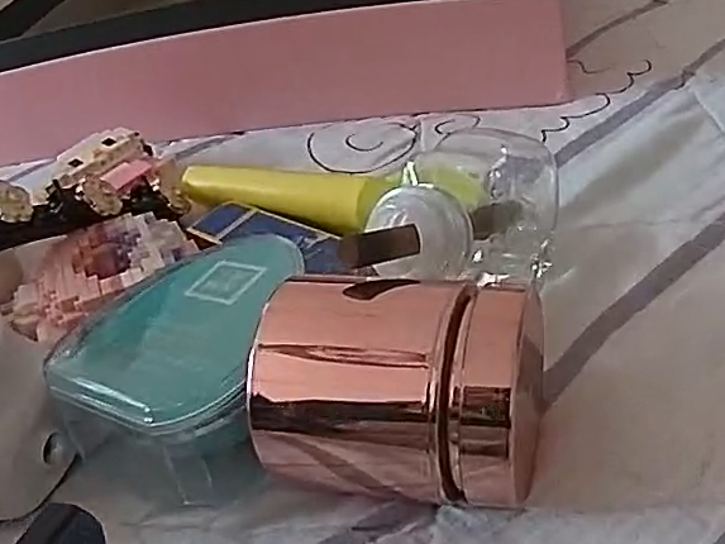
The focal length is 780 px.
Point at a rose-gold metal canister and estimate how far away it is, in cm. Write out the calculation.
Position in the image: (381, 383)
Endpoints: (389, 494), (399, 281)
Apparent span = sqrt((399 - 389)**2 + (494 - 281)**2) = 213 px
Physical span ~ 4.2 cm
Distance = focal length * physical span / apparent span = 780 * 4.2 / 213 = 15.4 cm
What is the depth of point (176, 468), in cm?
15.7
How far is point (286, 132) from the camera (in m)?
0.307
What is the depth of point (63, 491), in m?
0.170
